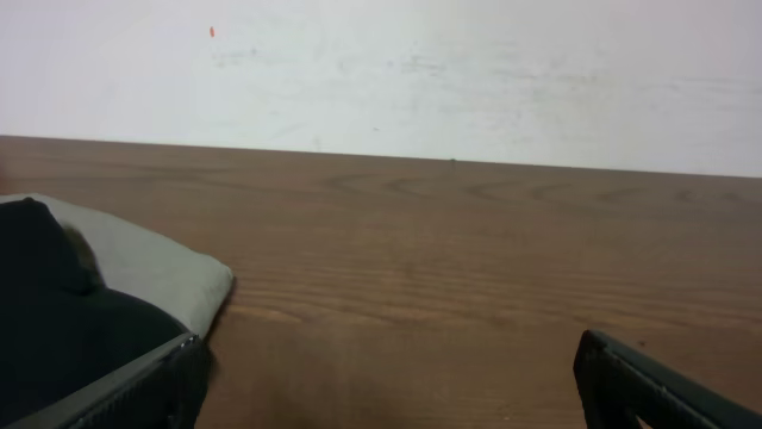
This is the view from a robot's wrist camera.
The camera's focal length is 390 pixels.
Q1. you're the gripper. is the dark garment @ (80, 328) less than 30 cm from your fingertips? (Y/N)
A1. Y

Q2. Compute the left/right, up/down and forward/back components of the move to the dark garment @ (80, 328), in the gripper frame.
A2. left: 15.4 cm, down: 6.5 cm and forward: 7.9 cm

